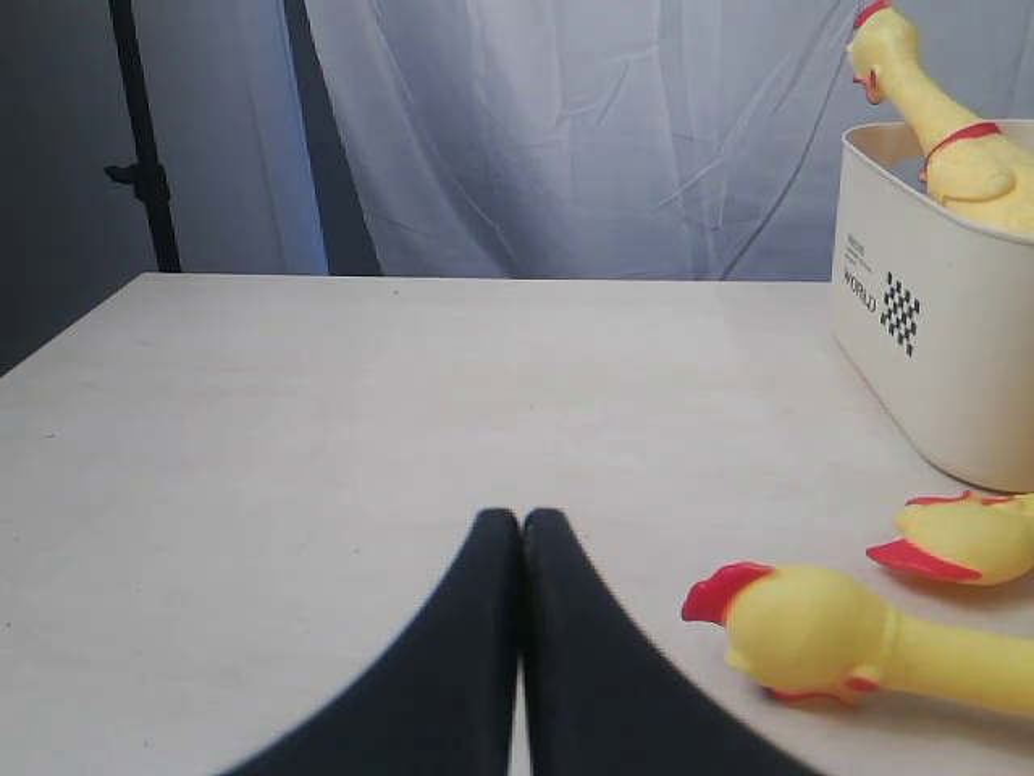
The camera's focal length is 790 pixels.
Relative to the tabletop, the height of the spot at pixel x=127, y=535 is 0 cm.
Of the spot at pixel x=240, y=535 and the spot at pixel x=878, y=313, the spot at pixel x=878, y=313 is higher.
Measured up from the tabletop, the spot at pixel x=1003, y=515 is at 4 cm.
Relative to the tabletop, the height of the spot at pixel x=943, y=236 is 13 cm.
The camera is 28 cm above the tabletop.
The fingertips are 19 cm off the tabletop.
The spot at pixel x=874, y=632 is 4 cm above the tabletop.
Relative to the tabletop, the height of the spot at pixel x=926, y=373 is 6 cm.
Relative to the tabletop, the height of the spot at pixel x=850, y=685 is 2 cm.
